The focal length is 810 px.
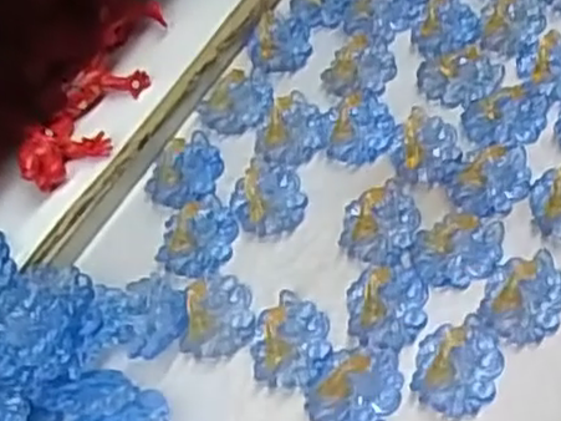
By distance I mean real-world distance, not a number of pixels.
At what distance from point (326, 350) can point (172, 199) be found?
0.099 m

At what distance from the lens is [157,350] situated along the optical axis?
31.3cm

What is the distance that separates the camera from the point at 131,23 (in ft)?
1.303

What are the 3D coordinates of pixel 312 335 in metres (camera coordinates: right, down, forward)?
(0.013, 0.048, 0.310)

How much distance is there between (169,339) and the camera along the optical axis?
313 mm

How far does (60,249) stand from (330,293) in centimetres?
11.4

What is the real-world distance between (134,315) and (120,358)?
0.055 ft

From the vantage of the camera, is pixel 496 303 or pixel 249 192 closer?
pixel 496 303

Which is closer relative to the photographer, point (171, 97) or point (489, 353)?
point (489, 353)

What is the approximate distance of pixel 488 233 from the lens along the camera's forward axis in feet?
1.030

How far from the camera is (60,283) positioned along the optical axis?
0.328 metres

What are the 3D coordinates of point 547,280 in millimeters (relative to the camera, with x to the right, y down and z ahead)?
(103, 27, 300)

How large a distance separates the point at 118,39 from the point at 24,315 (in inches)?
5.87

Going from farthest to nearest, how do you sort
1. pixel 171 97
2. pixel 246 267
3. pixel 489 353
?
1. pixel 171 97
2. pixel 246 267
3. pixel 489 353

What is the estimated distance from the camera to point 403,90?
0.367 meters

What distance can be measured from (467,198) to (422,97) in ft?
0.203

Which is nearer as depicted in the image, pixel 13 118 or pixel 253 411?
pixel 253 411

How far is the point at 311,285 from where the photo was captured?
32.4 cm

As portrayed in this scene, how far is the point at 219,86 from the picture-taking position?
38.3cm

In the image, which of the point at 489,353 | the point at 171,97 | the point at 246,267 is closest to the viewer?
the point at 489,353

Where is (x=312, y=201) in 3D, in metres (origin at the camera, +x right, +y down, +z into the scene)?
(0.014, -0.004, 0.345)

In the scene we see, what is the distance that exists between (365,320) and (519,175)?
0.299 ft

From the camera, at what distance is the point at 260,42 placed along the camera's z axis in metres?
0.397
